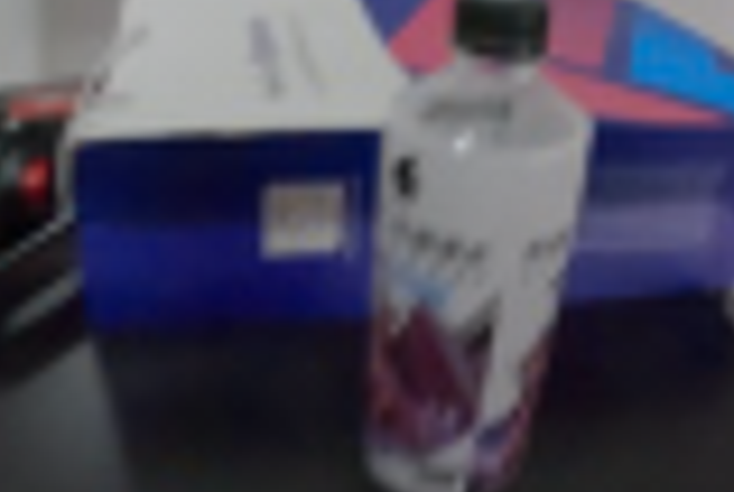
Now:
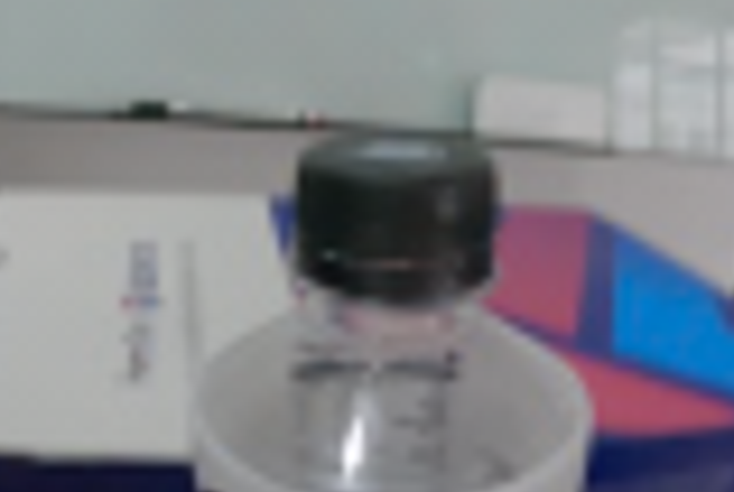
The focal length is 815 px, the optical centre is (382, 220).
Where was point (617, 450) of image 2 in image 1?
[625, 138]
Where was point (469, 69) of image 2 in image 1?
out of view
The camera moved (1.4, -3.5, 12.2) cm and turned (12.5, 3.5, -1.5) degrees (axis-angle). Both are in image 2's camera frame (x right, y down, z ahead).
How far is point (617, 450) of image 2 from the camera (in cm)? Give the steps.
Match in image 1: (625, 138)
Lens distortion: too large to triangulate
Estimated depth ≈ 27.9 cm
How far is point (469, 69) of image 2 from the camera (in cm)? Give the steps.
Match in image 1: out of view, so can't triangulate
Estimated depth ≈ 73.9 cm
